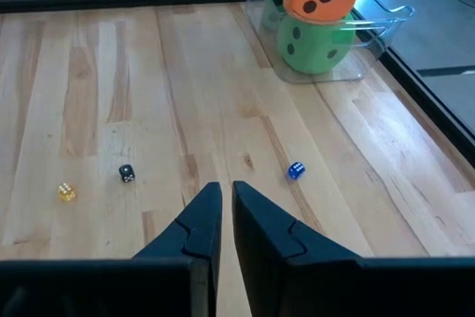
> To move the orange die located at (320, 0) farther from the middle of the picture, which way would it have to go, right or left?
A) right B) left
A) right
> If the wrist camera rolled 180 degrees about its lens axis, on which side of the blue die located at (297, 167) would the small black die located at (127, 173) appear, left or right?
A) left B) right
B) right
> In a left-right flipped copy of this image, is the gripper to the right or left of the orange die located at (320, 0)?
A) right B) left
A) right
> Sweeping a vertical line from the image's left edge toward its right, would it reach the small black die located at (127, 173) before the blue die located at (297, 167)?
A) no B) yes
B) yes
